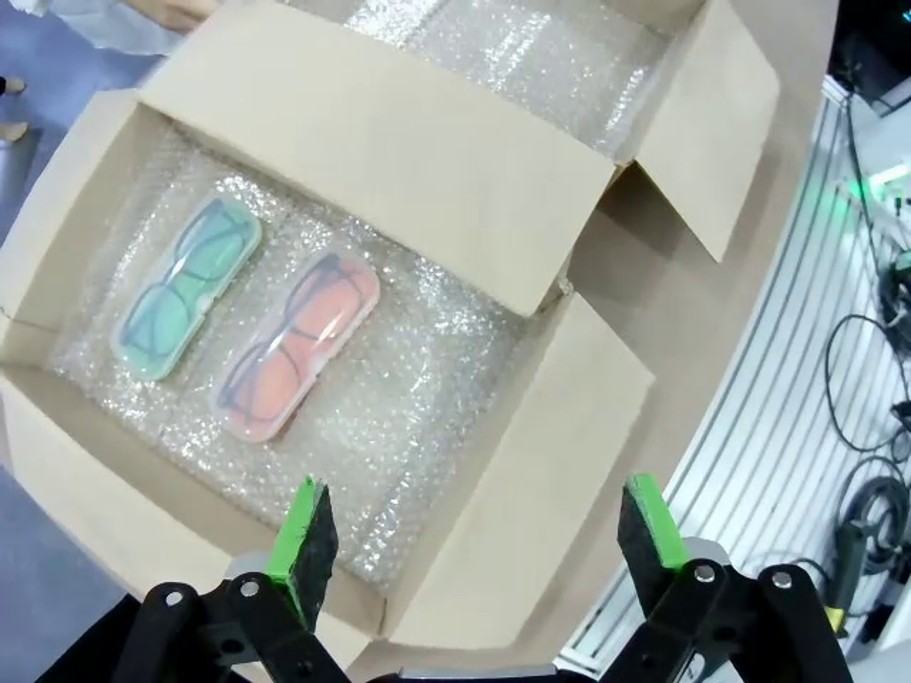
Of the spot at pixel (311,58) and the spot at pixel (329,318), the spot at pixel (329,318) is lower.
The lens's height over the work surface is 15.7 in.
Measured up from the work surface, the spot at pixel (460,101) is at 2.9 in.
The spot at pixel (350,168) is 1.5 in above the work surface.
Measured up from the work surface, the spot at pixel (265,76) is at 2.1 in.
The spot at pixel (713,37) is 4.3 in above the work surface.
